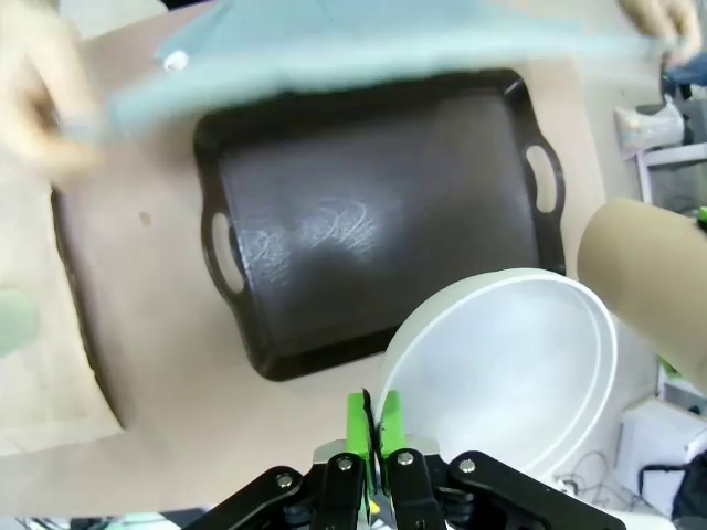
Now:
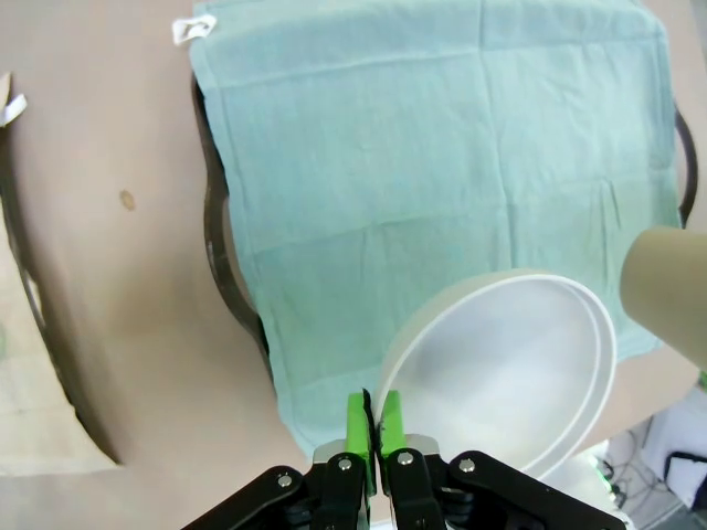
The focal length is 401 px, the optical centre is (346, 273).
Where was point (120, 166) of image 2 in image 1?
[141, 195]
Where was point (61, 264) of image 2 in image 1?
[93, 263]
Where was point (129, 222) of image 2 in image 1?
[146, 234]
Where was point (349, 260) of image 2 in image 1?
[294, 257]
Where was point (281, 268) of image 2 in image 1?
[248, 264]
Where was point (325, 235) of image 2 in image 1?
[277, 241]
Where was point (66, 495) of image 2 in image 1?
[73, 462]
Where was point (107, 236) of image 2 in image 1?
[130, 243]
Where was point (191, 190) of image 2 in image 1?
[189, 213]
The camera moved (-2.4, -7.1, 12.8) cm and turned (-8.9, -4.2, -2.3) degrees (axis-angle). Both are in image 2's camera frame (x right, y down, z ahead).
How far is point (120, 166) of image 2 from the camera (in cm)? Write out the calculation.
Same point in image 1: (141, 195)
Lens distortion: too large to triangulate
Depth ≈ 23.8 cm
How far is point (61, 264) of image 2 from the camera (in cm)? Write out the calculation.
Same point in image 1: (93, 263)
Lens distortion: too large to triangulate
Depth ≈ 24.4 cm
